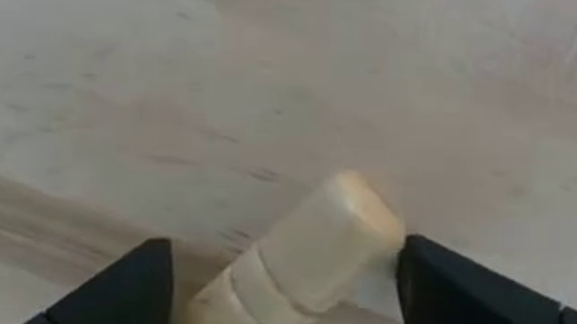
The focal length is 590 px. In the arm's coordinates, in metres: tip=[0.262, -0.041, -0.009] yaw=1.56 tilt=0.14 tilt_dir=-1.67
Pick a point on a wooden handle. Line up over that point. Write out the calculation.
Wooden handle: pixel (289, 278)
Going straight down, the gripper lands at: (298, 267)
Offset right in the image ≈ -0.001 m
Offset up in the image ≈ 0.002 m
Image right, in the arm's axes = (cos(yaw), sin(yaw)) = (cos(1.56), sin(1.56)) = (0.011, 1.000)
Image up, in the arm's axes = (-sin(yaw), cos(yaw)) = (-1.000, 0.011)
Move = offset right · image right + offset up · image up = -0.001 · (0.011, 1.000) + 0.002 · (-1.000, 0.011) = (-0.002, -0.001) m
Goal = tip + move = (0.262, -0.041) + (-0.002, -0.001) = (0.260, -0.042) m
Distance to move = √((-0.002)² + (-0.001)²) = 0.002 m
Lined up to begin with (within 0.02 m)? 0.002 < 0.02, so yes
